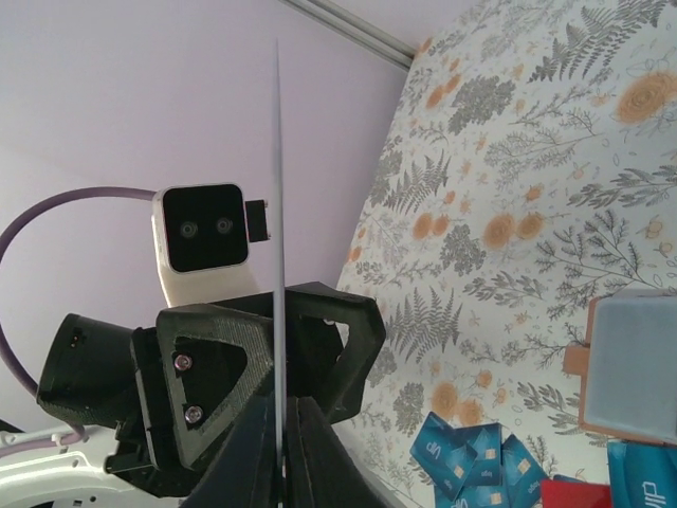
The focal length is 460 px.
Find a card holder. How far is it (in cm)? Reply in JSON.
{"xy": [648, 364], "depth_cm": 30.8}
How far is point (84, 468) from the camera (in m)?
0.35
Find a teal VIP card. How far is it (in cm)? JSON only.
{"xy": [443, 454], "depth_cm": 45.9}
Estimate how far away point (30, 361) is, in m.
0.71
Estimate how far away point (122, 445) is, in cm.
33.4
